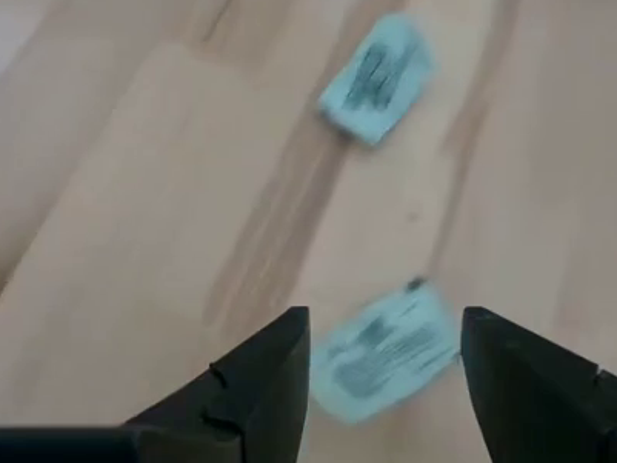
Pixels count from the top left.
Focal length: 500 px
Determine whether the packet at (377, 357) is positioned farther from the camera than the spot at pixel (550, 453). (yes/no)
yes
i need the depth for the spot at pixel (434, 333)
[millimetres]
Estimated at 172mm.
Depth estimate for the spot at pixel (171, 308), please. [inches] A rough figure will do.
The spot at pixel (171, 308) sits about 7in away.
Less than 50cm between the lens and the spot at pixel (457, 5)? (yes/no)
yes
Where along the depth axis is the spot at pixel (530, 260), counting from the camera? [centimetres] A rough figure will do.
18cm or so.
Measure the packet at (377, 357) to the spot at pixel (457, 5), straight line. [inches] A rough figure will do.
Roughly 6in.
